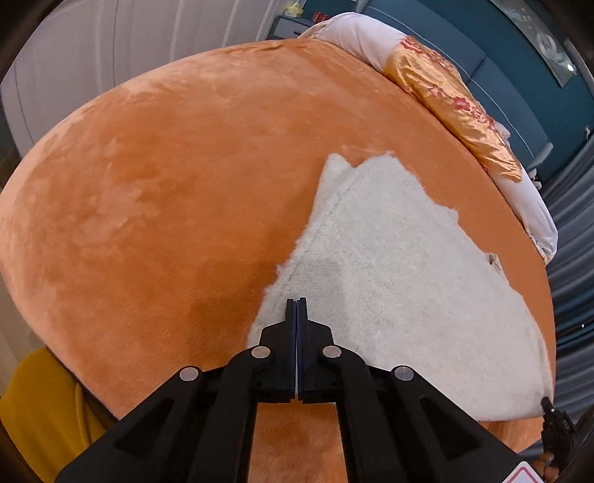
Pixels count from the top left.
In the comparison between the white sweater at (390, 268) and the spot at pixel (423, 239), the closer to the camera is the white sweater at (390, 268).
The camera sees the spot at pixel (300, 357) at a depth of 7.9 centimeters.
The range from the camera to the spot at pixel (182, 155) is 17.1 centimeters.
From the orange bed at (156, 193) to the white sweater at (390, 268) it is 20.6 centimeters.
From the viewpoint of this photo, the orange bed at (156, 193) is 14.7 centimeters away.
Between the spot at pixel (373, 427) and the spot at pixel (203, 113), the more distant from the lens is the spot at pixel (203, 113).
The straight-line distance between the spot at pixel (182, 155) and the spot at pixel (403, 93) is 84.7 centimeters.
